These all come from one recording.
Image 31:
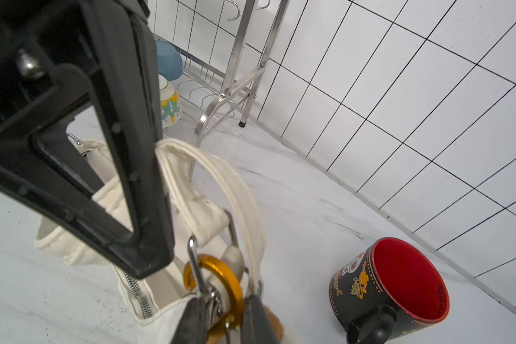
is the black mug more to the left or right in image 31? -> right
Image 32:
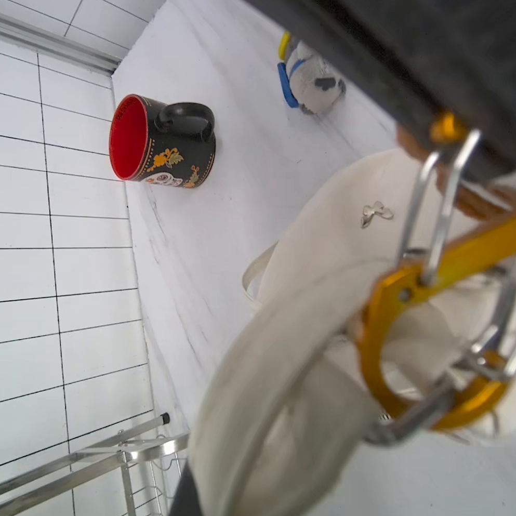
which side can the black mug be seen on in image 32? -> left
